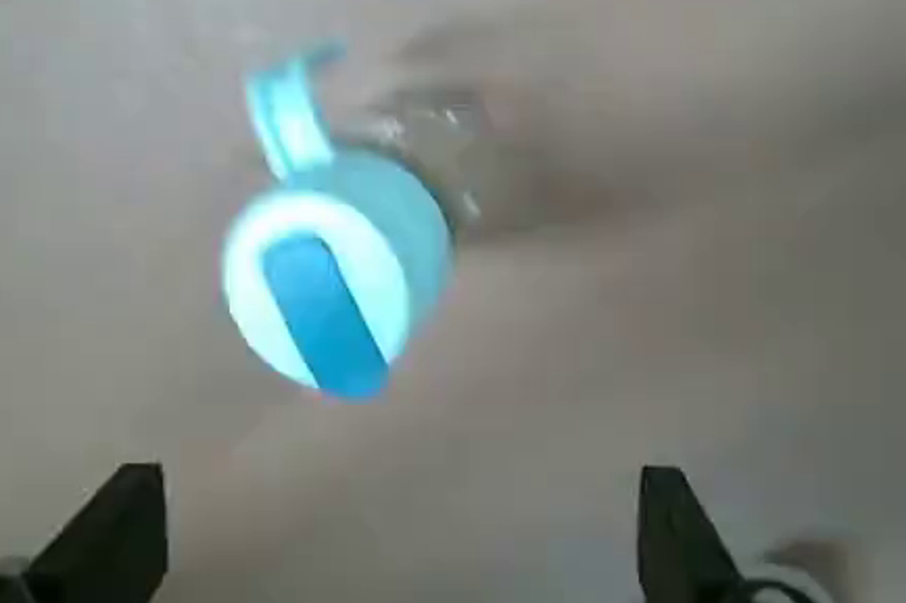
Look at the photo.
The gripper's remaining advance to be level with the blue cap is 7.9 cm.
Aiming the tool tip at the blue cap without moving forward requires 2.5 cm to the left and 2.9 cm up.
